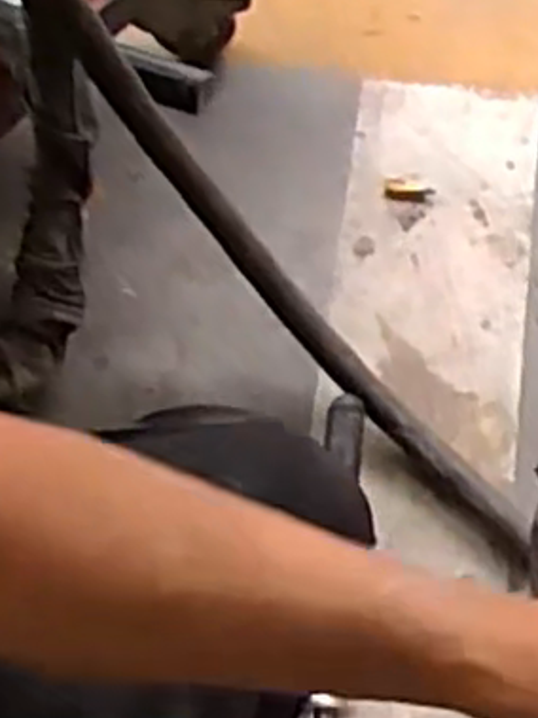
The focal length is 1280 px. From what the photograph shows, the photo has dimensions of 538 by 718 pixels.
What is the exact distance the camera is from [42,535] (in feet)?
1.40

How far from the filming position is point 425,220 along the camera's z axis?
988 mm

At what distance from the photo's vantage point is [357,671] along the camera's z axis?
441 mm

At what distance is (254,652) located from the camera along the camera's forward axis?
44.0cm

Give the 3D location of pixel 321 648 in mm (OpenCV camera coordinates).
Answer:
(18, 98, 436)

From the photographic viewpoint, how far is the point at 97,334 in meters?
0.93

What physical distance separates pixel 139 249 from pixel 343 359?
0.17 metres

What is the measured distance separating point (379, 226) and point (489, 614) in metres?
0.58

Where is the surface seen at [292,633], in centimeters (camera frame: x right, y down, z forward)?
(0.8, 9.2, 43.3)

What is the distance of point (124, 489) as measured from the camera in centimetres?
43.4

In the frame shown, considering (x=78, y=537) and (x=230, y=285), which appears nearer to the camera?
(x=78, y=537)

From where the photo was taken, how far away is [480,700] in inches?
16.96

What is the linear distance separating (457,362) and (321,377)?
106mm

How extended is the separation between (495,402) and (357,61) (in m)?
0.32

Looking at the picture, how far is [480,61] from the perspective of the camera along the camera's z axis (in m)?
1.05

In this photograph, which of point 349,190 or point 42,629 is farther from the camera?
point 349,190

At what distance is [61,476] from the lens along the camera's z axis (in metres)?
0.43

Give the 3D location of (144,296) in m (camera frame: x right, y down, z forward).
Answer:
(-0.091, -0.046, 0.941)

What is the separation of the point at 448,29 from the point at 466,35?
16 mm

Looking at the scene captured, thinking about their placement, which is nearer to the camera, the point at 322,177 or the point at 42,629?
the point at 42,629

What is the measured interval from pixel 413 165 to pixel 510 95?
109 millimetres
